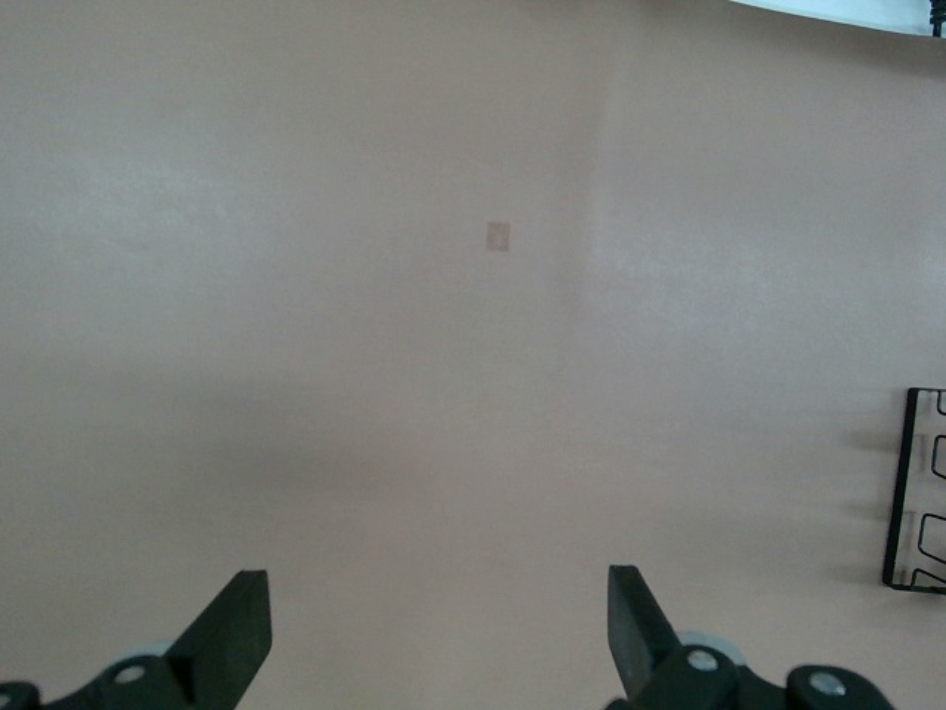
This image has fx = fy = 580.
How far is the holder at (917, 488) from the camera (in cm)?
65.8
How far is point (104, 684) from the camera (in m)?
0.10
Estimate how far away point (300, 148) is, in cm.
60.3
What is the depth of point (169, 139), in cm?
60.1
